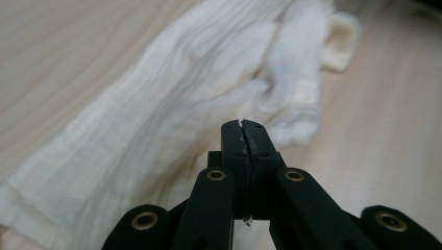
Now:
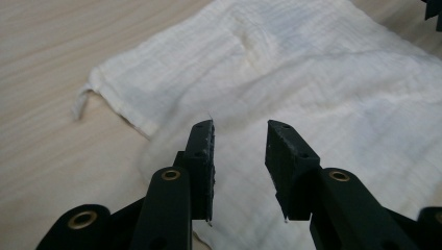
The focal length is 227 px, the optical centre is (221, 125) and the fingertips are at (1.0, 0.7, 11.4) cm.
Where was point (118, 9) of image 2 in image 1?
[27, 75]
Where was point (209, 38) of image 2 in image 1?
[161, 93]
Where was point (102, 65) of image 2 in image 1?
[13, 177]
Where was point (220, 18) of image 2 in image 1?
[170, 60]
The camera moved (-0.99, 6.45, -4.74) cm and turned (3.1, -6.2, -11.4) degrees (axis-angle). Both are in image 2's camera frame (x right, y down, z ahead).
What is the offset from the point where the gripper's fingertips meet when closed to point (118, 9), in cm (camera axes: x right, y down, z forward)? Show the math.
Same point in image 1: (27, 75)
Lens distortion: small
With the camera's turn undone = (27, 75) rotated by (-3.1, 6.2, 11.4) degrees = (79, 59)
Shift in y = 59 − 9 = 50 px
Pixels from centre = 59 − 125 = -66 px
Depth = (focal length × move down − pixels from centre × move ahead) ÷ shift = (227 × 6.45 − (-66) × (-4.74)) ÷ 50 = (1464.15 − 312.84) ÷ 50 = 1151.31 ÷ 50 = 23.0 cm
Right of the camera = (x − centre x) × depth ÷ focal length = (118 − 221) × 23.0 ÷ 227 = -10.4 cm
Down from the camera = (y − centre y) × depth ÷ focal length = (9 − 125) × 23.0 ÷ 227 = -11.8 cm
From the fingertips = (right, down, depth) − fingertips = (-10.4, -11.8, 23.0) − (1.0, 0.7, 11.4) = (-11.4, -12.5, 11.6) cm
If I closed now, would that point be between the fingertips? no
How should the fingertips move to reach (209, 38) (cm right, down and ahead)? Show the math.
Same point in image 1: (161, 93)
Lens distortion: small
With the camera's turn undone = (161, 93) rotated by (-3.1, 6.2, 11.4) degrees = (193, 97)
Shift in y = 97 − 38 = 59 px
Pixels from centre = 97 − 125 = -28 px
Depth = (focal length × move down − pixels from centre × move ahead) ÷ shift = (227 × 6.45 − (-28) × (-4.74)) ÷ 59 = (1464.15 − 132.72) ÷ 59 = 1331.43 ÷ 59 = 22.6 cm
Right of the camera = (x − centre x) × depth ÷ focal length = (209 − 221) × 22.6 ÷ 227 = -1.2 cm
Down from the camera = (y − centre y) × depth ÷ focal length = (38 − 125) × 22.6 ÷ 227 = -8.7 cm
From the fingertips = (right, down, depth) − fingertips = (-1.2, -8.7, 22.6) − (1.0, 0.7, 11.4) = (-2.2, -9.4, 11.2) cm
If I closed now, would that point be between the fingertips? no
